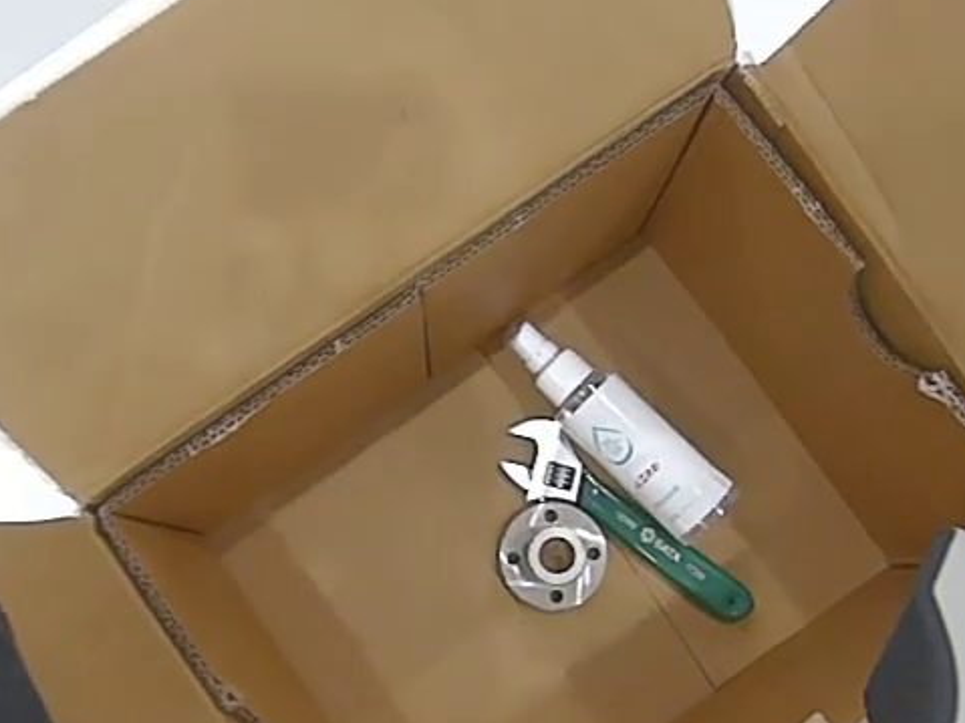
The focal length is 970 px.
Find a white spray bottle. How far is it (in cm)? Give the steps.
Pixel: (635, 450)
Edge pixels: (515, 333), (711, 519)
Size in pixels = √((711 - 515)² + (519 - 333)²) = 270 px
Real size ≈ 13.8 cm
Depth = focal length × real size / size in pixels = 970 × 13.8 / 270 = 49.6 cm
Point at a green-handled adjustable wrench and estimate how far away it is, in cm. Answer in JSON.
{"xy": [555, 480], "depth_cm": 51.4}
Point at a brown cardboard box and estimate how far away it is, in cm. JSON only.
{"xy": [939, 264], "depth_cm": 35.4}
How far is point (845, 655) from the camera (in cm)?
43.9
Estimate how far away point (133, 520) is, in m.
0.400
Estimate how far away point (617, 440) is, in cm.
48.7
